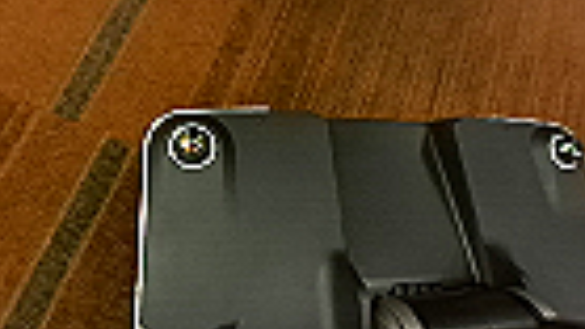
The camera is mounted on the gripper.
What's the range from the camera to point [502, 86], in inches? Reply in plain English.
The distance between the lens and point [502, 86] is 37.5 inches.
Camera-to-point [566, 158] range, in inches? Reply in plain English.
The camera's distance to point [566, 158] comes out to 22.2 inches.
What depth does the camera see point [246, 120] at, in inches? Reply in plain English.
The estimated depth of point [246, 120] from the camera is 18.4 inches.
Point [178, 242]: less than 12 inches from camera? Answer yes or no.
no
In terms of depth, which comes first from the camera: point [435, 263] or point [48, 137]? Reply in plain English.
Measured from the camera, the closer of point [435, 263] and point [48, 137] is point [435, 263].
What distance separates point [246, 120] from point [502, 86], in inches? Reply in plain English.
The estimated distance from point [502, 86] to point [246, 120] is 30.4 inches.
